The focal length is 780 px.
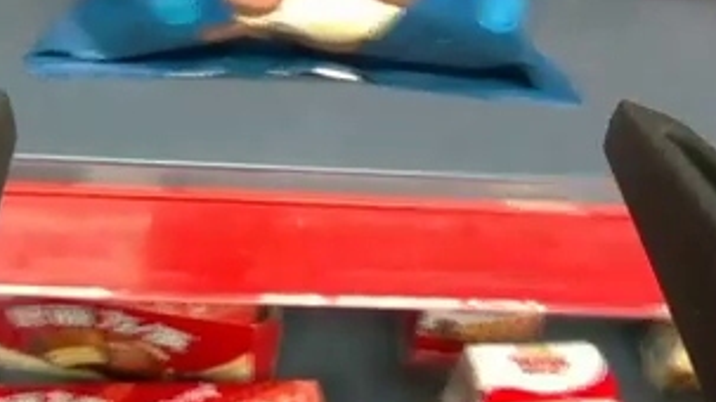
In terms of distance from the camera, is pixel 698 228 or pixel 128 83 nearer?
pixel 698 228

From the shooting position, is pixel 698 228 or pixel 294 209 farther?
pixel 294 209

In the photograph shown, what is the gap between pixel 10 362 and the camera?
2.048 ft

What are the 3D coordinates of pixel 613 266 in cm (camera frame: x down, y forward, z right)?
(2.3, 29.3, 9.0)

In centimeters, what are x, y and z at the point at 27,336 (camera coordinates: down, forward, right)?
(11.1, 60.4, -27.0)

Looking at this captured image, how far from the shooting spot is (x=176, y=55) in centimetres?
28.6

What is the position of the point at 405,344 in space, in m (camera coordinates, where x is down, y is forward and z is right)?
(0.127, 0.711, 0.038)

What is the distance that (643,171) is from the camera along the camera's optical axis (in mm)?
115

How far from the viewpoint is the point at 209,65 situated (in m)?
0.285

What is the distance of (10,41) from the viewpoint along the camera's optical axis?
0.928ft

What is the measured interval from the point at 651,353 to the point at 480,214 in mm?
544

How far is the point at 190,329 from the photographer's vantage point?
1.935ft

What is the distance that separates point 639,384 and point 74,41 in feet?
2.047

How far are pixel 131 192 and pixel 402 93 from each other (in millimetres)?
111

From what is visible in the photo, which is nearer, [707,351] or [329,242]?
[707,351]

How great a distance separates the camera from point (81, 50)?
0.897ft

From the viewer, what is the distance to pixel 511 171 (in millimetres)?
279

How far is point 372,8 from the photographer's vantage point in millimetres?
268

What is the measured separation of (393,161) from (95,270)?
111mm

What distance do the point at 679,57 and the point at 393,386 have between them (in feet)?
1.379

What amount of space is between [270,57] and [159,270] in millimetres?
91
